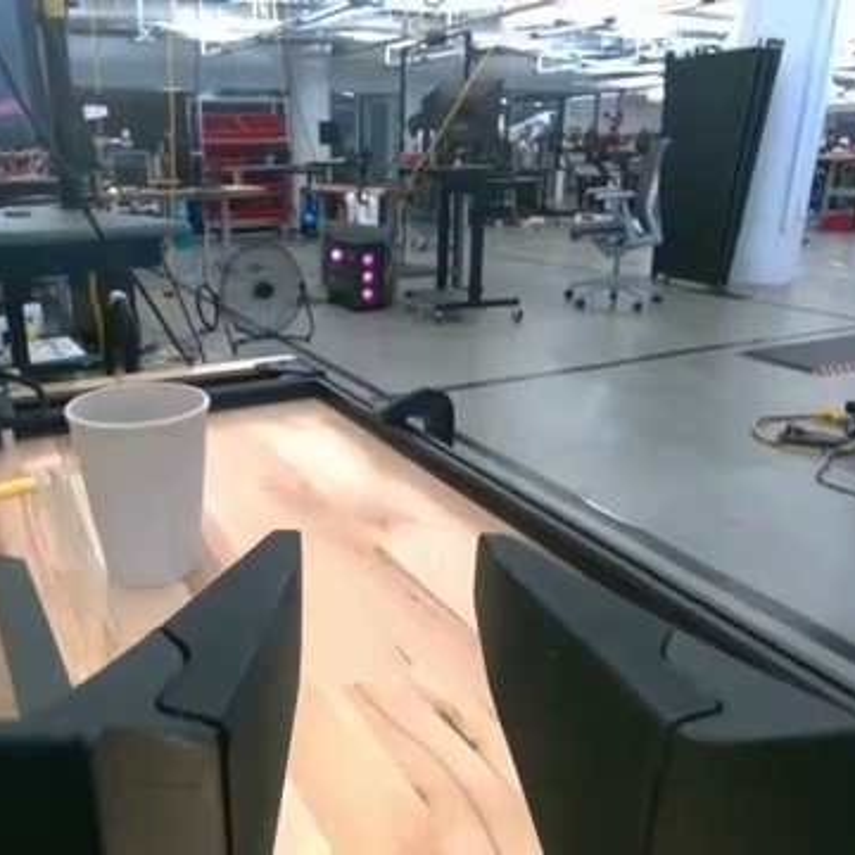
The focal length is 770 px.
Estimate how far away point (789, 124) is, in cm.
474.7
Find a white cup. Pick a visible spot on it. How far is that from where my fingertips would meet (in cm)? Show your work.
Where the fingertips would meet: pixel (392, 561), depth: about 10.9 cm
White cup: pixel (138, 483), depth: about 42.5 cm
Ahead = object depth - fingertip depth = 42.5 - 10.9 = 31.6 cm
Right of the fingertips: about -10.9 cm
Down from the fingertips: about 1.1 cm
Distance = sqrt(ahead^2 + right^2 + down^2) = sqrt(31.6^2 + (-10.9)^2 + 1.1^2) = 33.4 cm
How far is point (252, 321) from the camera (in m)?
4.411
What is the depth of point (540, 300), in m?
5.251
